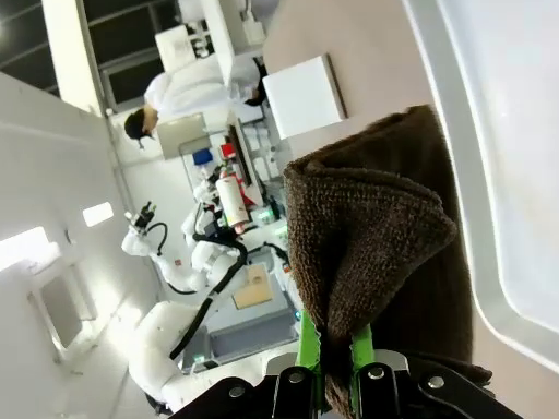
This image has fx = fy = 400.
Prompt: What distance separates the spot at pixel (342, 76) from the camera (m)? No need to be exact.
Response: 0.6 m from the camera.

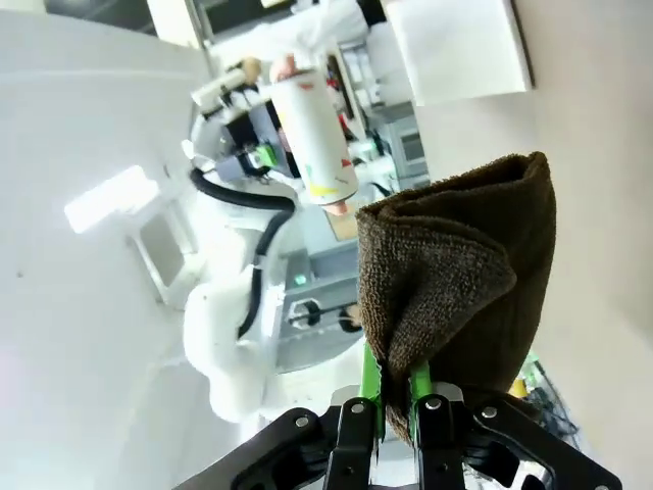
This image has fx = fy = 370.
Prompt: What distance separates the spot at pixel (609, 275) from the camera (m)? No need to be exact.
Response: 0.2 m from the camera.

